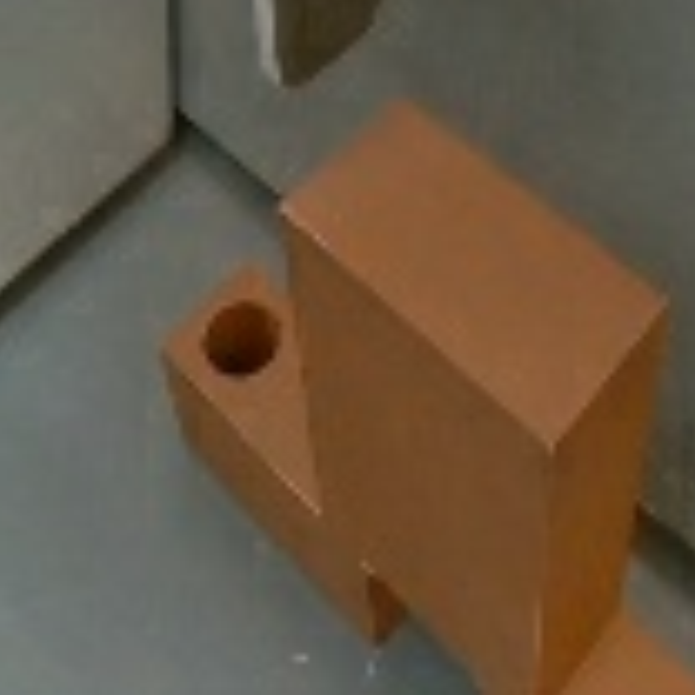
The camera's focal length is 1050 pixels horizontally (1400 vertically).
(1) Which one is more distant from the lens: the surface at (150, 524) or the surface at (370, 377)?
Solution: The surface at (150, 524).
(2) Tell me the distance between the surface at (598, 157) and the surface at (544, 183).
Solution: 0.016 meters.
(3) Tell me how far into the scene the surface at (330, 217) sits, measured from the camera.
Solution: 0.179 meters.
